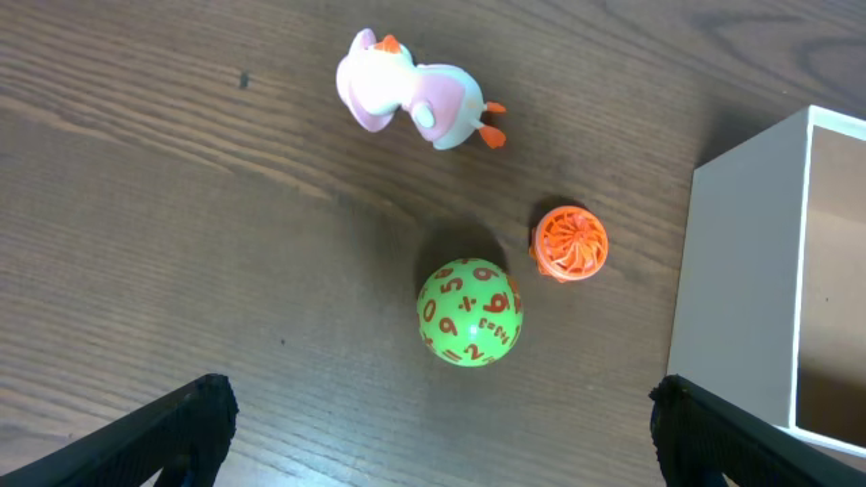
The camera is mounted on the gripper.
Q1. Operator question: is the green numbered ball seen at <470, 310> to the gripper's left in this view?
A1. no

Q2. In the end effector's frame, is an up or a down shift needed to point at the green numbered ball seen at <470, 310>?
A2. down

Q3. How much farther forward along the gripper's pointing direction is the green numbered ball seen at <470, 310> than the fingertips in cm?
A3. 13.3 centimetres

